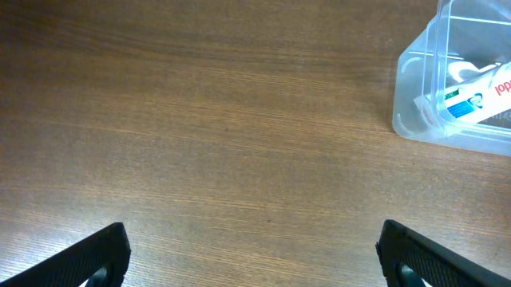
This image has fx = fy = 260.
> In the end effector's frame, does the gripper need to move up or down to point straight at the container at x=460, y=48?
up
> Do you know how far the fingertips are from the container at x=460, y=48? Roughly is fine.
347 millimetres
